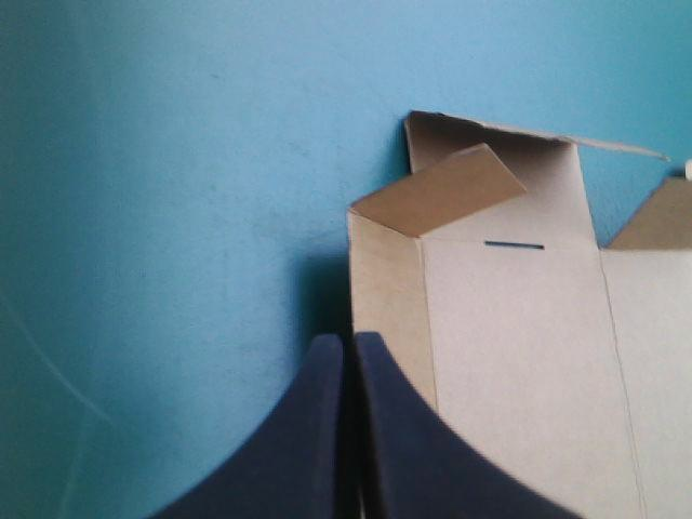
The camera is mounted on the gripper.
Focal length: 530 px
If you want to line up with the box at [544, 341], is it a left or a right move? Answer in JSON.

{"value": "right"}

How far in front of the end effector tip, along its axis, is the box? [cm] Answer in JSON.

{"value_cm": 26}

